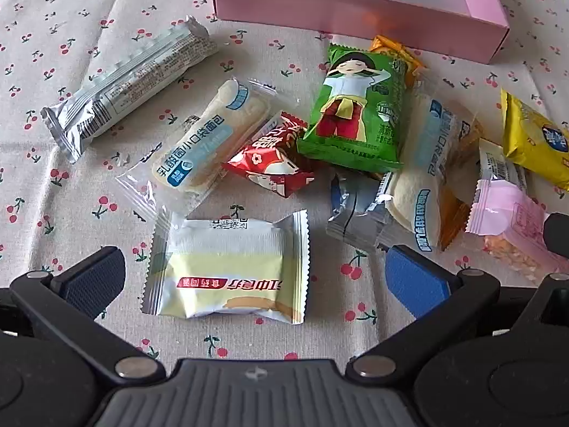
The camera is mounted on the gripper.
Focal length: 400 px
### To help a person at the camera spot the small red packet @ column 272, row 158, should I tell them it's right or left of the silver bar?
Right.

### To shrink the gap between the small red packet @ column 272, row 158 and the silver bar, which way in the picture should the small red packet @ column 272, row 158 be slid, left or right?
Left.

